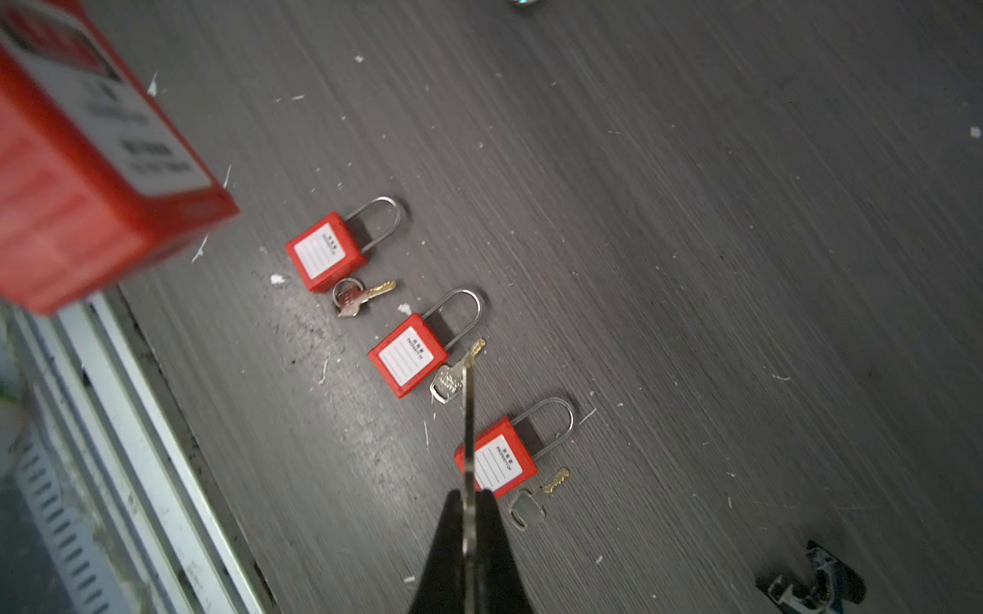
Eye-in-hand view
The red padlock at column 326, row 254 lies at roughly 249 mm from the camera.
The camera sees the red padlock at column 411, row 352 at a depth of 240 mm.
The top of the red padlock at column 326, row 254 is 21 mm above the floor.
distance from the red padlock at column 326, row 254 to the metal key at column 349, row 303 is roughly 37 mm
